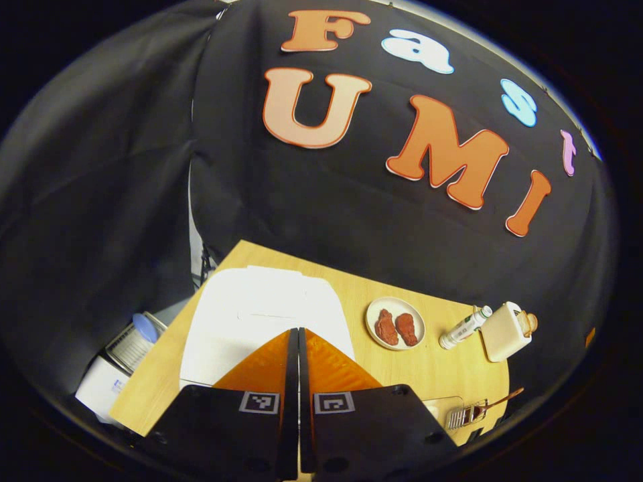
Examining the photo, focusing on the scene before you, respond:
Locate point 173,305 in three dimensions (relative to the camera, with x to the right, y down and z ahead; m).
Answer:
(-0.885, 0.447, 1.014)

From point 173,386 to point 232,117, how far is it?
0.918 metres

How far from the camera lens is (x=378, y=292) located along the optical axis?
67.5cm

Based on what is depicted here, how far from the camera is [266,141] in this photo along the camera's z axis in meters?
0.632

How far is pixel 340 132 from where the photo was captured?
0.562 metres

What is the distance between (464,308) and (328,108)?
972mm

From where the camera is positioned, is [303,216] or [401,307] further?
[303,216]

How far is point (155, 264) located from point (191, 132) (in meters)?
0.667

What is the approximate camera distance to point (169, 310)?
0.986 m

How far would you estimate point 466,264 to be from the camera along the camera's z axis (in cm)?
68.1

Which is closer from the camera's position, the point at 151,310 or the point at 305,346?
the point at 305,346

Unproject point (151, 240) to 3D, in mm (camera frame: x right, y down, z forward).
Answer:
(-680, -6, 667)

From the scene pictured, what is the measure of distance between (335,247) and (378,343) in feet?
1.378

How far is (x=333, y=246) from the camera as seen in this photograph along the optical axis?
0.790 metres

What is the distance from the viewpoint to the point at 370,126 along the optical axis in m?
0.531

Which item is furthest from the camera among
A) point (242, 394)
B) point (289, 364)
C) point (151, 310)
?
point (151, 310)

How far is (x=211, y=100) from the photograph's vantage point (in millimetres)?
558
